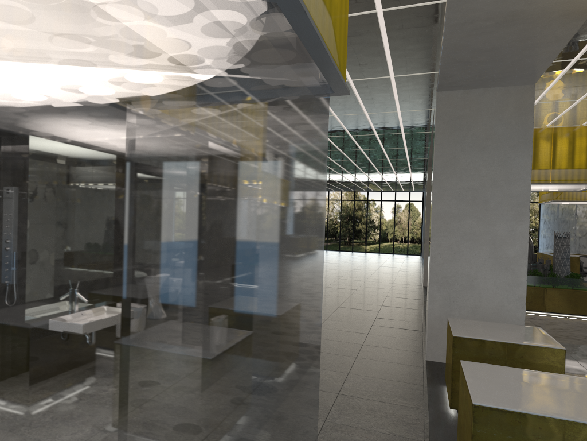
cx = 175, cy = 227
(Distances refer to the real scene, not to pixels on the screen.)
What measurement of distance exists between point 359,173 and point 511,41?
24644 millimetres

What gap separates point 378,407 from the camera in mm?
7176

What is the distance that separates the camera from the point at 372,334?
39.3 ft

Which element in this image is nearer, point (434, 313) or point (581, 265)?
point (434, 313)

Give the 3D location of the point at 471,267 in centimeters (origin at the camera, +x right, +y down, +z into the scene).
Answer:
(575, 76, 948)

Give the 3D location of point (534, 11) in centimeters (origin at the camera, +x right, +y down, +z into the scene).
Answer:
(444, -266, 602)

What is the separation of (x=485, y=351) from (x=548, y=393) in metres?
2.32

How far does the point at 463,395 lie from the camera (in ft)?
16.9

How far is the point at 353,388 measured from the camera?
7.99m

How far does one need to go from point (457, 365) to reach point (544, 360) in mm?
1020

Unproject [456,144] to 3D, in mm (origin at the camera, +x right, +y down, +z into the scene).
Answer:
(5523, -1635, 9592)

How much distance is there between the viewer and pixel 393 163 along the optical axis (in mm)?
25314

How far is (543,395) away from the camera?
4.53m

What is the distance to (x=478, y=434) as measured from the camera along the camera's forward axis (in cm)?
426

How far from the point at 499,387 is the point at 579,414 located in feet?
2.19

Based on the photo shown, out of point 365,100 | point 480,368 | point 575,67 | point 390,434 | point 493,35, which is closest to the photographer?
point 480,368

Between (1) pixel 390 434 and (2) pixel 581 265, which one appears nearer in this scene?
(1) pixel 390 434

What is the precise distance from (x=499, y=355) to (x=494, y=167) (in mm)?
4224

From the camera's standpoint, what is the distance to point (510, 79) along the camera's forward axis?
878 cm

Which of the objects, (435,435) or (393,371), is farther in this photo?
(393,371)

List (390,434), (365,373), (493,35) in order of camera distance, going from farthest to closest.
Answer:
(365,373), (493,35), (390,434)

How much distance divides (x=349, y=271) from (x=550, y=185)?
501 inches

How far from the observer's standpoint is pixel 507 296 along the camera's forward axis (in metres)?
9.23
